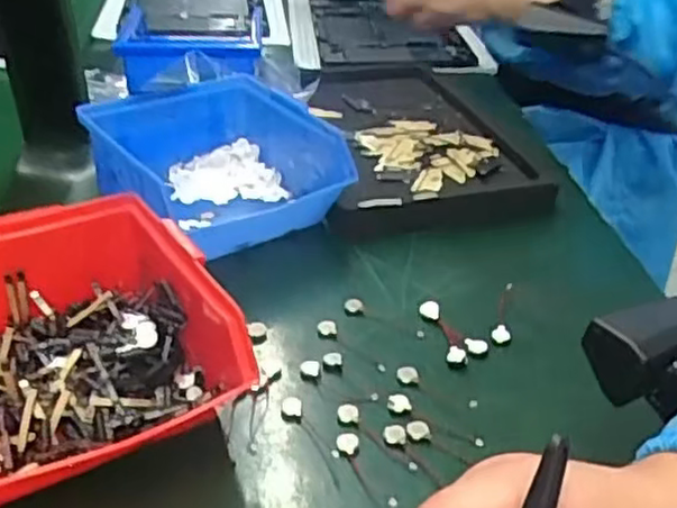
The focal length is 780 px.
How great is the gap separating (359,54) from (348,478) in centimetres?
50.5

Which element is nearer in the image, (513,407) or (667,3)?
(513,407)

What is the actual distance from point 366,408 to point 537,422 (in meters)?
0.077

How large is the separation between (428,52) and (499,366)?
1.490 feet

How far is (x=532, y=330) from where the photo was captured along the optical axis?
40.6cm

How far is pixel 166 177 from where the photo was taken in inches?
20.87

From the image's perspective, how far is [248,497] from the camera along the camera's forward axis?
0.323 meters

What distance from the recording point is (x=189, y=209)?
1.642 ft

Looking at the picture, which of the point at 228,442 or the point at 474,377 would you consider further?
the point at 474,377

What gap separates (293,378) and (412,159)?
22.0cm

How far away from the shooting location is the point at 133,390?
335 mm

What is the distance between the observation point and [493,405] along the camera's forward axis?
36.2 cm

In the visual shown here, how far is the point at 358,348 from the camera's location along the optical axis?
1.302 feet

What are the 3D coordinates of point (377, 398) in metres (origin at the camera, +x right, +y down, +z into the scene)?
(0.019, 0.067, 0.366)

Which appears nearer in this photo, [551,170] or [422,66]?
[551,170]

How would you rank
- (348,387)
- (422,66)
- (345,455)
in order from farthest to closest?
(422,66)
(348,387)
(345,455)

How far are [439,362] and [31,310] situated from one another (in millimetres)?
199

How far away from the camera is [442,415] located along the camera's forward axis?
35.7 centimetres

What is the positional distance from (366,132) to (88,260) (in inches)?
10.39

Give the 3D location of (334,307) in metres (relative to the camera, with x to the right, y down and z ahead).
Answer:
(-0.002, 0.029, 0.425)

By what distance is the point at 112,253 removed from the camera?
389 mm

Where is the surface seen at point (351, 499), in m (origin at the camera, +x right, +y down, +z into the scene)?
(0.006, 0.101, 0.322)

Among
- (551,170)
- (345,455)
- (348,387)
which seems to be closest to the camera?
(345,455)
